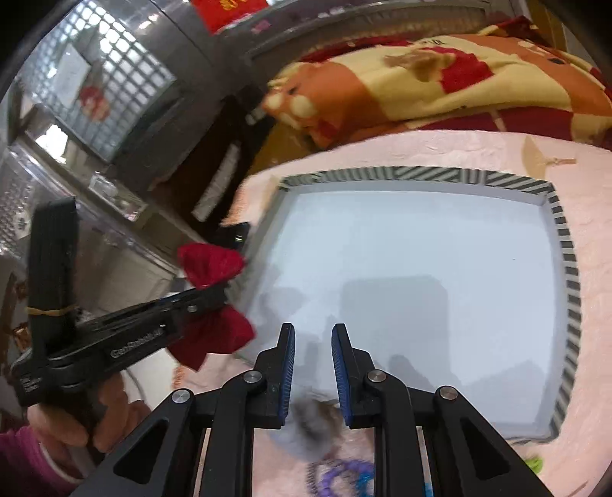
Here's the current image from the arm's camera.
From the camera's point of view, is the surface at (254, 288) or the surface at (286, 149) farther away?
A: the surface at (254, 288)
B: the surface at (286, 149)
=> B
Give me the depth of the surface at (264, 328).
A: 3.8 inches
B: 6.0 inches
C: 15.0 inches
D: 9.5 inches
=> D
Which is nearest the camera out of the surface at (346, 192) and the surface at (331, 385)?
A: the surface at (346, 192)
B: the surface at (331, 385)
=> B
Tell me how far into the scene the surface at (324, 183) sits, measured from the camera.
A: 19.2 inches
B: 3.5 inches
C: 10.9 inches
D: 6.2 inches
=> C
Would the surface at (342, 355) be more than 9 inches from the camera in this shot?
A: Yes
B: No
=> B
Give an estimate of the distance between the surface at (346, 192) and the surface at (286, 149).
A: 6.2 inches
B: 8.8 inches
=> B
